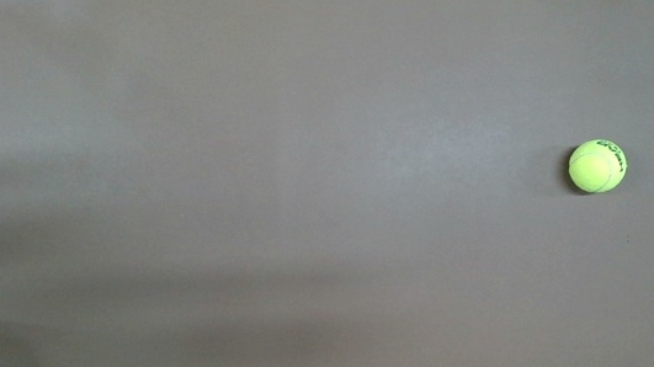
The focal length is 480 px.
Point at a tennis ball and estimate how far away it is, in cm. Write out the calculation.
Position in the image: (596, 164)
Endpoints: (597, 139), (597, 191)
Span in the image = 191 - 139 = 52 px
Physical span ≈ 6.4 cm
Distance = focal length * physical span / span in the image = 480 * 6.4 / 52 = 59.1 cm
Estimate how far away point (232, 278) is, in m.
0.645
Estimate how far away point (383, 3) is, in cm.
61.8
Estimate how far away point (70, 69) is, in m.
0.626
